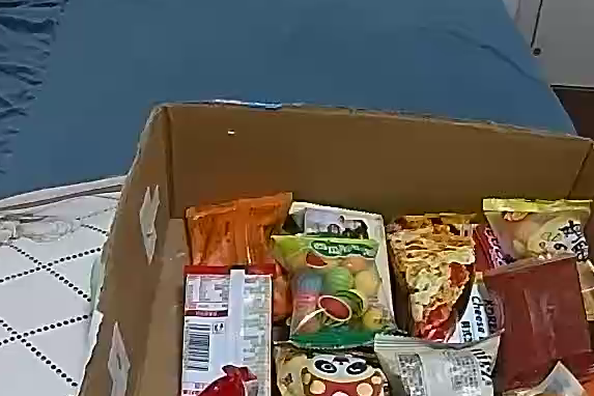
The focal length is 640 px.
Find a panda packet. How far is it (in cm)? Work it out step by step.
Position in the image: (327, 393)
Edges: (277, 391), (386, 393)
Apparent span = sqrt((386 - 277)^2 + (393 - 391)^2) = 109 px
Physical span: about 6.3 cm
Depth = focal length * physical span / apparent span = 640 * 6.3 / 109 = 37.0 cm
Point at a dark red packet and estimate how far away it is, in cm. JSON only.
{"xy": [540, 294], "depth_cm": 36.5}
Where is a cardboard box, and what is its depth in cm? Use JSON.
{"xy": [218, 149], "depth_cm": 44.4}
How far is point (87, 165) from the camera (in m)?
1.043
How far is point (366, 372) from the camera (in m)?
0.358
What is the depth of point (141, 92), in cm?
115.2
